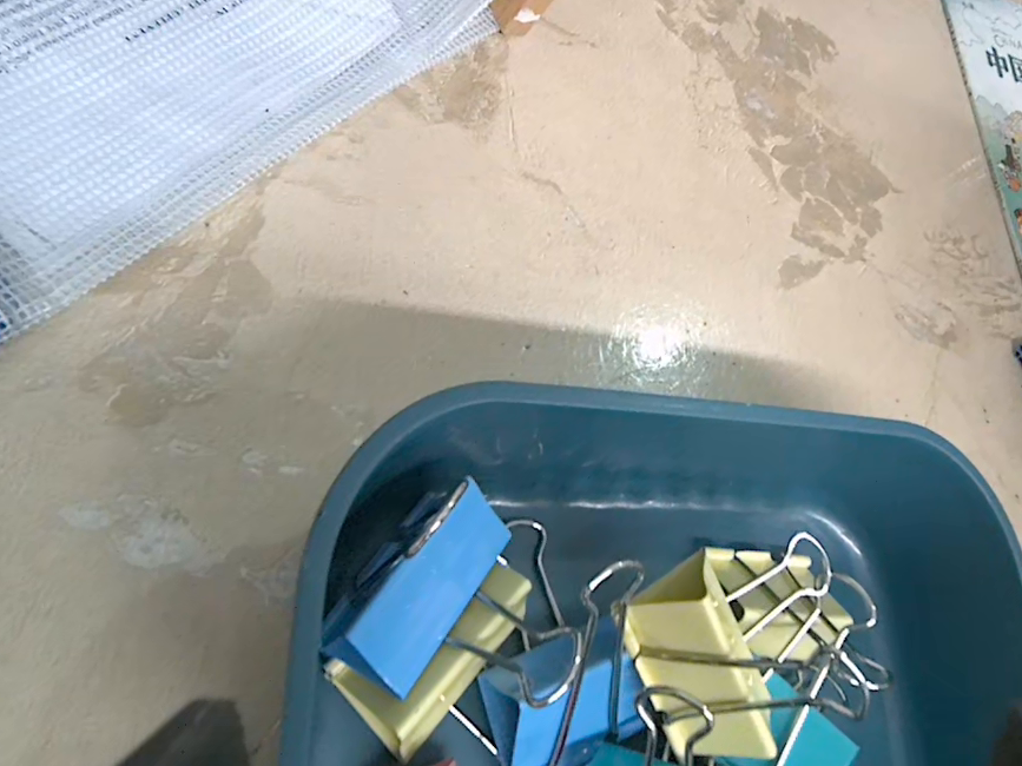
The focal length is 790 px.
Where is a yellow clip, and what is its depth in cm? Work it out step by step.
Pixel: (678, 618)
Edges: (661, 688), (750, 648)
Size in the image = √((750 − 661)² + (688 − 648)²) = 98 px
Real size ≈ 2.9 cm
Depth = focal length × real size ÷ size in the image = 790 × 2.9 ÷ 98 = 23.4 cm
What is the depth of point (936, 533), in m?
0.29
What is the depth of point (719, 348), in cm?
33.5
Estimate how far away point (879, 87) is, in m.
0.47
